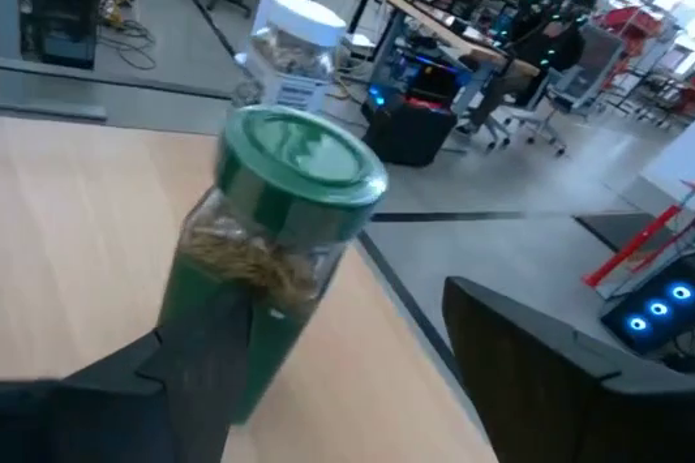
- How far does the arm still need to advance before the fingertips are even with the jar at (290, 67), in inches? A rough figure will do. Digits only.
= 7
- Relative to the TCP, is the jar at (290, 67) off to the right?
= No
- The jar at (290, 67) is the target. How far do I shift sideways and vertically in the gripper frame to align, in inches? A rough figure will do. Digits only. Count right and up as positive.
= (-1, 2)
